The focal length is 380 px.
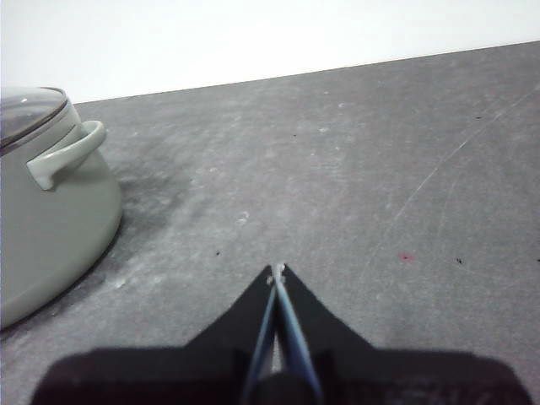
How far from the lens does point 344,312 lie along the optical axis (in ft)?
0.857

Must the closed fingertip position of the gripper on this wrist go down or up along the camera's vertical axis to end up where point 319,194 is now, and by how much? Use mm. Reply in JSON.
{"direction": "up", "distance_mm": 33}

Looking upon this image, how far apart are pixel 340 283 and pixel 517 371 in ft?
0.387

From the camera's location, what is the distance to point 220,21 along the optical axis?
74.2cm

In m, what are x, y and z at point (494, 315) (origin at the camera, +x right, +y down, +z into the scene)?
(0.135, 0.071, 0.237)

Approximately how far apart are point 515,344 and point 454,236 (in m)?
0.098

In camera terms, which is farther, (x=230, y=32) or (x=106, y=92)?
(x=106, y=92)

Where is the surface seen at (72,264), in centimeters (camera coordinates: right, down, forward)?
(-16.8, 5.2, 31.4)

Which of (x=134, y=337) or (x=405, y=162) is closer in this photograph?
(x=134, y=337)

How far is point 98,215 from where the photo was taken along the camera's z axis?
337 mm

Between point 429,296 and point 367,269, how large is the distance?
4.8 centimetres

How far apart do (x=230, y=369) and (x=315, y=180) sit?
362mm

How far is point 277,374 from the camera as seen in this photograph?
104 millimetres

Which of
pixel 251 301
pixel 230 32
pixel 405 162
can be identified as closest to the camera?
pixel 251 301

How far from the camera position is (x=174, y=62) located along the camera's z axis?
80.7 cm

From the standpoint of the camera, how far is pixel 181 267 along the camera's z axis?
336mm

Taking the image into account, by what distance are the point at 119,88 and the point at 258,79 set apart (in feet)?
1.092

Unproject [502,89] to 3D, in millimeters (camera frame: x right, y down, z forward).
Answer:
(301, -150, 509)

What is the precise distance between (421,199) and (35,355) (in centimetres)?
33.8

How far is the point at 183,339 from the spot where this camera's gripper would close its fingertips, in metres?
0.167

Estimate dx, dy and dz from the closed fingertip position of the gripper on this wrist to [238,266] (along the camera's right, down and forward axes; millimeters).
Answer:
(-32, 29, 188)

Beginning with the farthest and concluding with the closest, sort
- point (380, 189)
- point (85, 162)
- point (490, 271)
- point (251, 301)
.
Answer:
point (380, 189)
point (85, 162)
point (490, 271)
point (251, 301)

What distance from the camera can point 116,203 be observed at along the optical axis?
0.372m

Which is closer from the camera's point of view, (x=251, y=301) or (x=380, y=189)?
(x=251, y=301)

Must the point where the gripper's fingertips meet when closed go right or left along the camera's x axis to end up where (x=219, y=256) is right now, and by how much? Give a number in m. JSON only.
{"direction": "left", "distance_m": 0.050}

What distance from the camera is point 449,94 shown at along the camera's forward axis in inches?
20.76

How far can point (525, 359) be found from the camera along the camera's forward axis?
21.2 centimetres
